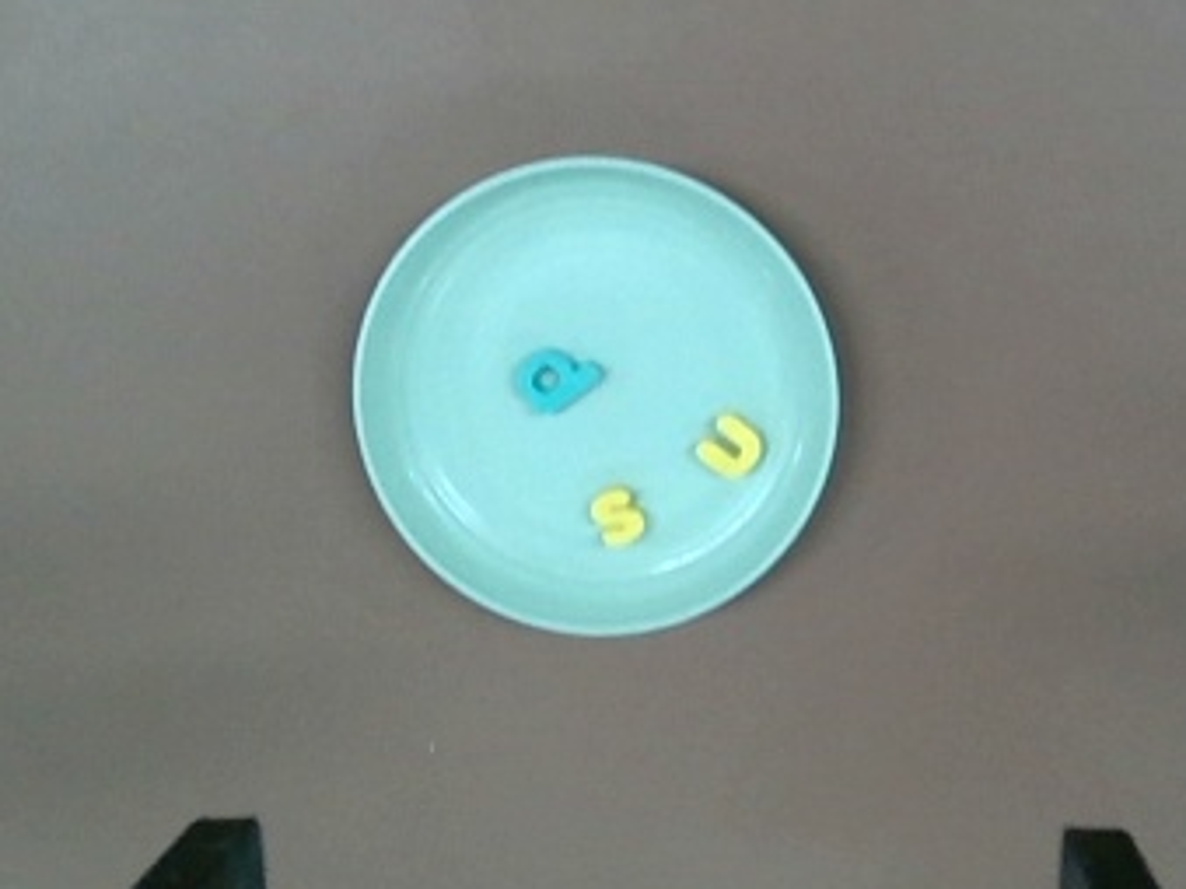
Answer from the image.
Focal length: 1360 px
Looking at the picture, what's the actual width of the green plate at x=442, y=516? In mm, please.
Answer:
approx. 201 millimetres
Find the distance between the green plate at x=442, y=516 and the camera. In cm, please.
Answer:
approx. 57.9 centimetres
